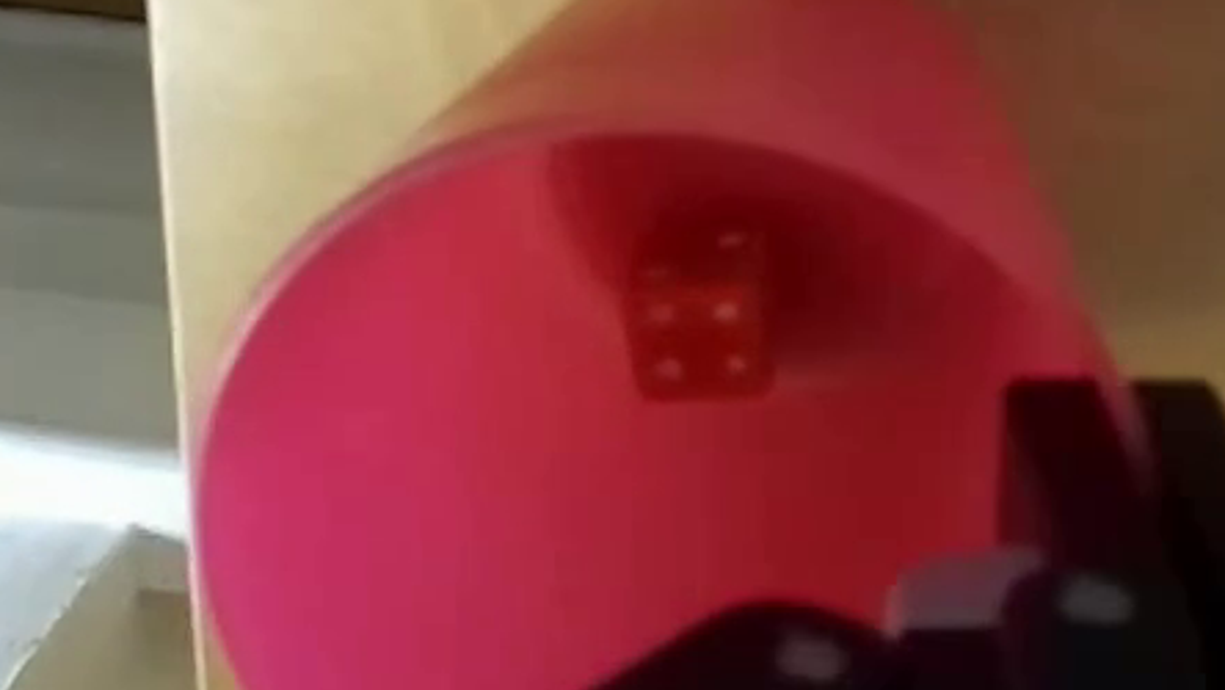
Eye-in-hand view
Query: please estimate depth for the red die at [702, 266]
Use m.
Result: 0.230
Query: width of the red die at [702, 266] (m)?
Result: 0.016
